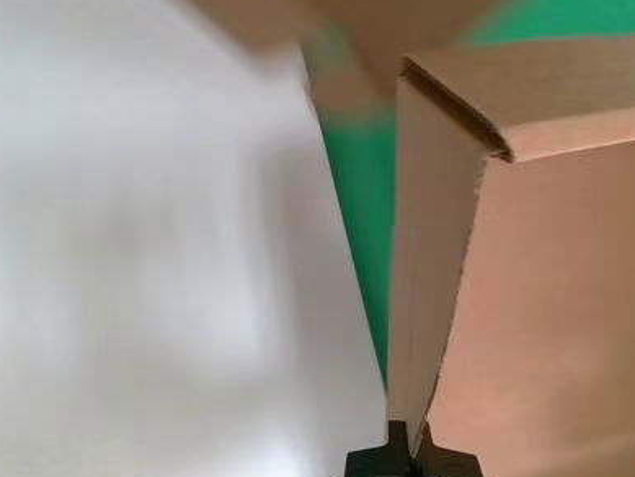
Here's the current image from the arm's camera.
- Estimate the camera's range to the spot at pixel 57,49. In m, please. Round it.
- 0.32 meters
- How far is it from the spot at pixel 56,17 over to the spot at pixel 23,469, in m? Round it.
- 0.21 meters
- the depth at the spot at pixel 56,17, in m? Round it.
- 0.32 meters
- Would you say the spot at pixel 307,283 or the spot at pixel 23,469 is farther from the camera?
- The spot at pixel 307,283
